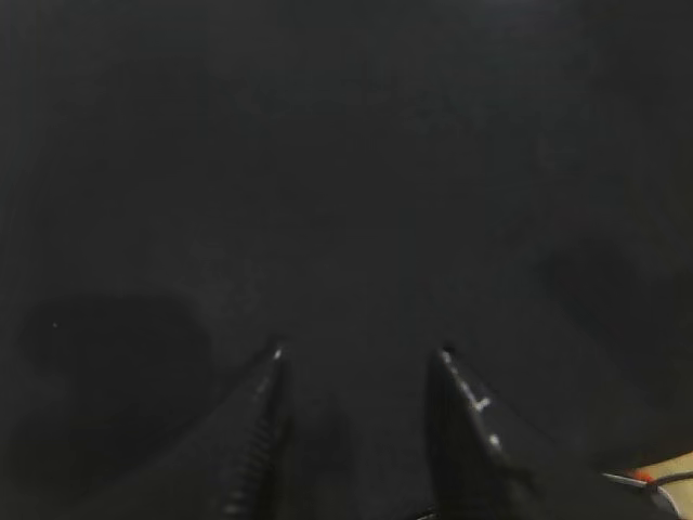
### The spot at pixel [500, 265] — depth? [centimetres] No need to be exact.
28

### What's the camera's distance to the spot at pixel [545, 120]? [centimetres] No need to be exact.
32

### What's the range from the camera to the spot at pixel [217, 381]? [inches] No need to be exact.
10

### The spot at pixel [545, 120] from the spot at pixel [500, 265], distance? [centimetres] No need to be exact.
10

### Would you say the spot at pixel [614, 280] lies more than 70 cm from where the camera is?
No

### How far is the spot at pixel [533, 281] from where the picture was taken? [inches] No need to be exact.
11

